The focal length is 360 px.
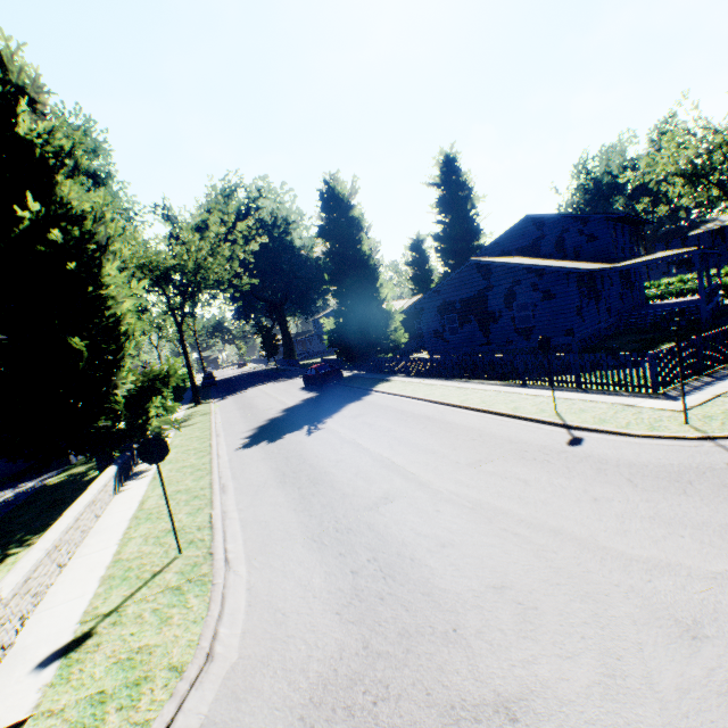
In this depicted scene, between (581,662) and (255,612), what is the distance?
4.02 meters

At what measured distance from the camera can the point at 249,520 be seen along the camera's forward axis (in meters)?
8.05

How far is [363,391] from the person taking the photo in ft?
71.9

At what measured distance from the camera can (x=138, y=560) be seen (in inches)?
278

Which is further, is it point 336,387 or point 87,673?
point 336,387

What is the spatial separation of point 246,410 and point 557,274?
20391 mm

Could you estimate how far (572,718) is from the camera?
311 centimetres

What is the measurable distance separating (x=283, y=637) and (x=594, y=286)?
84.5 ft

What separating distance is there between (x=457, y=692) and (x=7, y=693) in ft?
17.9

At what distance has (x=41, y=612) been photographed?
600 centimetres

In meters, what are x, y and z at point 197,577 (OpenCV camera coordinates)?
(-2.80, 3.58, 6.11)

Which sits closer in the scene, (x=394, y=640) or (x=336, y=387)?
(x=394, y=640)

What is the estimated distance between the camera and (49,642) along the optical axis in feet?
17.2

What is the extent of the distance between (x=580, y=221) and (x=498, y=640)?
1216 inches

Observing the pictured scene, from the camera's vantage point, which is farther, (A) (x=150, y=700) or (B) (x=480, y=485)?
(B) (x=480, y=485)

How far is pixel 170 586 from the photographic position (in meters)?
6.00

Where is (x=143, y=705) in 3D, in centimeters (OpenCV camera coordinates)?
(-238, 369, 393)

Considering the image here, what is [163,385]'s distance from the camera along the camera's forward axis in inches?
601

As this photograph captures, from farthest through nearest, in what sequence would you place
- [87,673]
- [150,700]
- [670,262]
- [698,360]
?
[670,262] > [698,360] > [87,673] > [150,700]

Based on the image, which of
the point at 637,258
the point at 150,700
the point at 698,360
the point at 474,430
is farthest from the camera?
the point at 637,258

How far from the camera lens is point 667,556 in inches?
183

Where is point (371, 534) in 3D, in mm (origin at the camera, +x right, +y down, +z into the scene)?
(133, 3057, 6543)

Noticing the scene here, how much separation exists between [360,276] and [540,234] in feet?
49.9
